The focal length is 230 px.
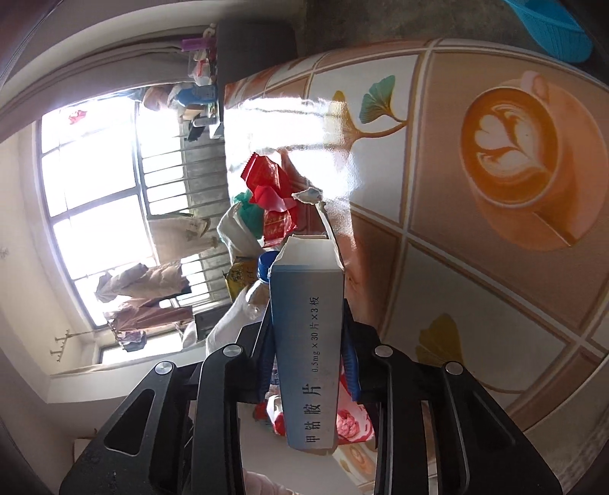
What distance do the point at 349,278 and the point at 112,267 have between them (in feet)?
9.052

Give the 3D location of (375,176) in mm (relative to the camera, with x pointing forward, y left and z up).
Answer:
(119, -35, 40)

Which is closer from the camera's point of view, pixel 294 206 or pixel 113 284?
pixel 294 206

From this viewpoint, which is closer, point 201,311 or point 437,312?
point 437,312

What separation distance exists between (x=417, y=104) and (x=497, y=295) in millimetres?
89

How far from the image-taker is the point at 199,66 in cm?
79.6

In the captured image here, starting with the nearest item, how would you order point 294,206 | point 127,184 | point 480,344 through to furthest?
1. point 480,344
2. point 294,206
3. point 127,184

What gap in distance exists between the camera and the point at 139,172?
1735 millimetres

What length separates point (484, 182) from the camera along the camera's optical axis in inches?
2.68

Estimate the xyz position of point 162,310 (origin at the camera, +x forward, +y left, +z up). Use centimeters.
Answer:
(182.6, 138.9, -57.8)

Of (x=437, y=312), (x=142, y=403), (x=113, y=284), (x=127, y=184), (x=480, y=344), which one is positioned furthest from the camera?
(x=127, y=184)

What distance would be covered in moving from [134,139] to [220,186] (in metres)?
1.076

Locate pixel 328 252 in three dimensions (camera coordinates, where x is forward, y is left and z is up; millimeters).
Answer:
(114, -9, -1)

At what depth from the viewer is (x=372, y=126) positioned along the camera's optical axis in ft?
0.359

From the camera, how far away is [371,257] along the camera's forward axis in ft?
0.455

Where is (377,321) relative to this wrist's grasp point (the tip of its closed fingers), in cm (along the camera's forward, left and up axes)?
(1.8, -4.4, -1.2)

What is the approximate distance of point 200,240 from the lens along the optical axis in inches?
87.29

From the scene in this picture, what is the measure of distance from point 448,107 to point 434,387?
0.347 feet

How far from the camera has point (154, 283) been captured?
1.647m

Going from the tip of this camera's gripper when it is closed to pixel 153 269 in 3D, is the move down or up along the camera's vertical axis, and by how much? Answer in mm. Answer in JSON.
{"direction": "down", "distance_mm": 139}

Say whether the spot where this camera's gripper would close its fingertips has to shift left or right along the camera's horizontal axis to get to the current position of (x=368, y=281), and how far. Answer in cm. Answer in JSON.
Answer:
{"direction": "right", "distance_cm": 3.6}

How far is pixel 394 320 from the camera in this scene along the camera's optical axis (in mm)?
132

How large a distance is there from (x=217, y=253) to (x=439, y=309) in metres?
2.658

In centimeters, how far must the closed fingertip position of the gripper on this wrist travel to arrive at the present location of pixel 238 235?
17.1

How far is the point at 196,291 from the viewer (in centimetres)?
250.0

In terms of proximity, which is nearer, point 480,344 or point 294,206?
point 480,344

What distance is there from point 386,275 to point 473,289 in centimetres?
5.5
